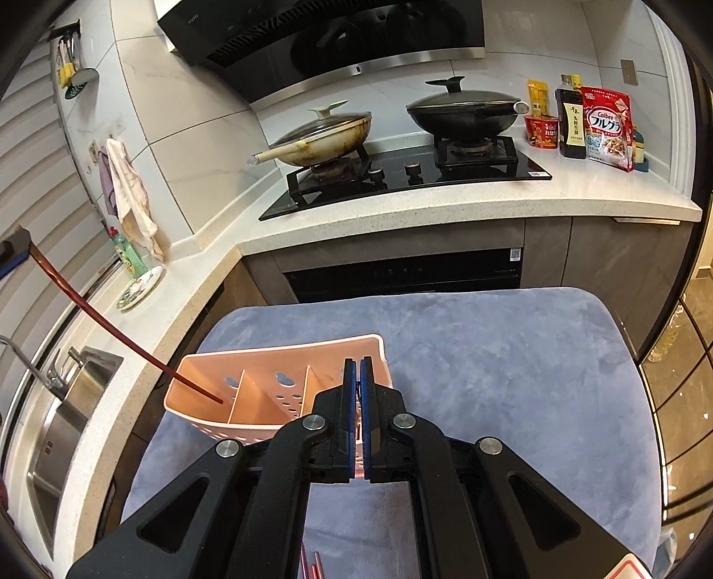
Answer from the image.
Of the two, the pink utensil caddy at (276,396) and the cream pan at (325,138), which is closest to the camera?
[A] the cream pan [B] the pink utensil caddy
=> B
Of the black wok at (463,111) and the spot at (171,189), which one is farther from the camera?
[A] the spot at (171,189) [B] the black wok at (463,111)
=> A
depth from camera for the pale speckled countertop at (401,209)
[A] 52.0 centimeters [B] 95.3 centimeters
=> A
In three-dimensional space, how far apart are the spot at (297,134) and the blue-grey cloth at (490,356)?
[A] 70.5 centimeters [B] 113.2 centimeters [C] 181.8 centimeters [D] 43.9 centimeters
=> A
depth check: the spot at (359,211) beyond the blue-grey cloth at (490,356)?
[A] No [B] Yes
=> B
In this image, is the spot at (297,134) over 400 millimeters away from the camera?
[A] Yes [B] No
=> A
